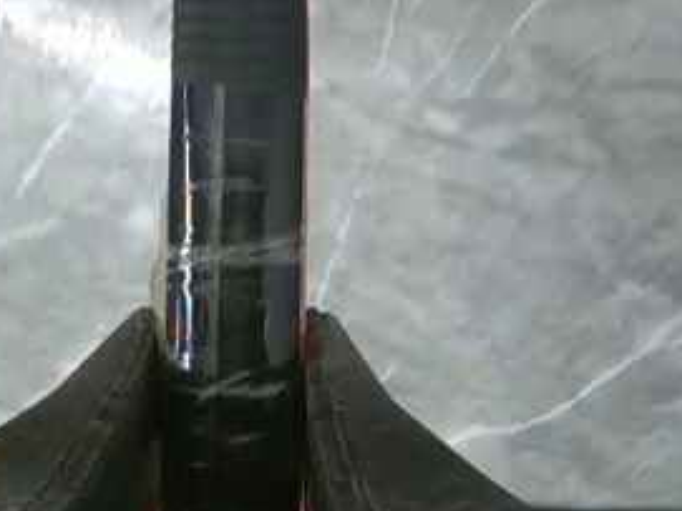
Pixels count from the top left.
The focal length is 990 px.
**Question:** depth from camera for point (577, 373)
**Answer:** 27.4 cm

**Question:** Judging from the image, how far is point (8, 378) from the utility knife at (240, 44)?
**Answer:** 22.8 cm

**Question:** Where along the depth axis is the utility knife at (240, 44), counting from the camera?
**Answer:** 11.7 cm

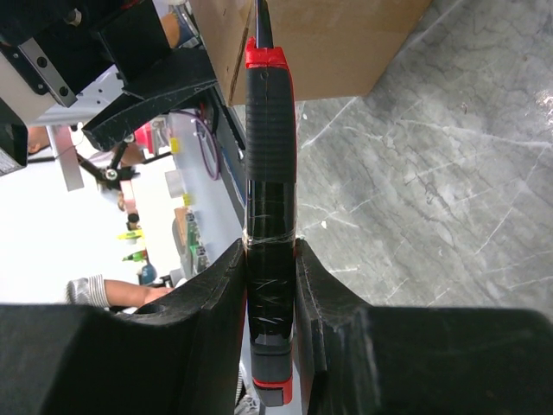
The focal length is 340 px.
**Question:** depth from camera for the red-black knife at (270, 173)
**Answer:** 11.3 cm

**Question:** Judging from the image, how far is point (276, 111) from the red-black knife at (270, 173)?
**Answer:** 2.0 cm

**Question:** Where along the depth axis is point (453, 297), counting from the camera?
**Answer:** 20.9 cm

